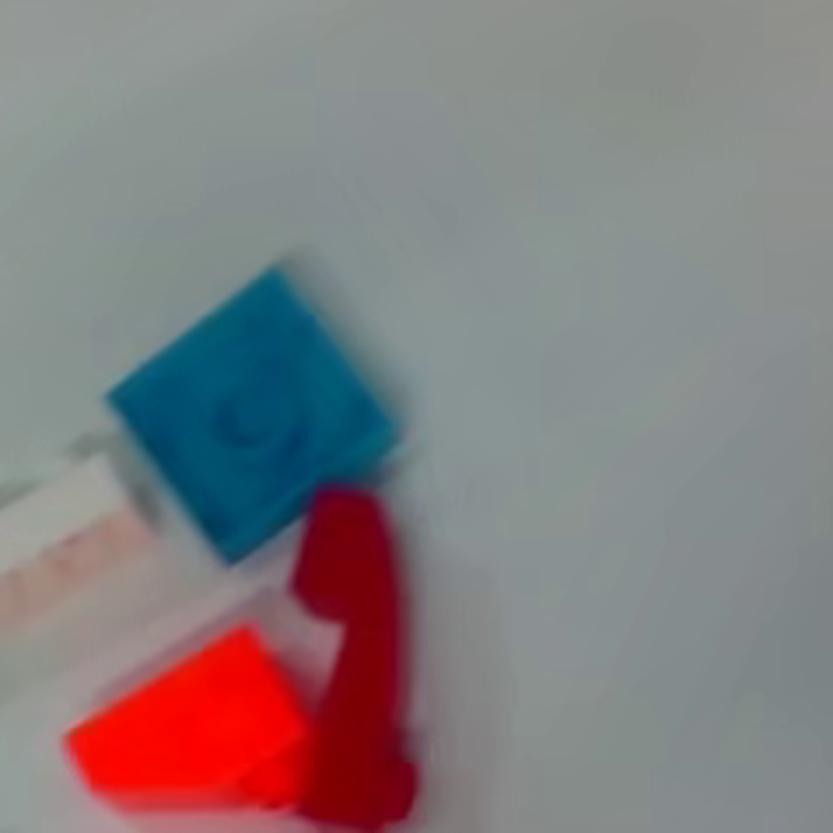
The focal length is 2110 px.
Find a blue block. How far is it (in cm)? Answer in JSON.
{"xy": [250, 411], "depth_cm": 31.3}
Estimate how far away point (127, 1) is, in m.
0.343
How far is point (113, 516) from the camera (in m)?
0.312
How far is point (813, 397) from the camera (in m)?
0.295
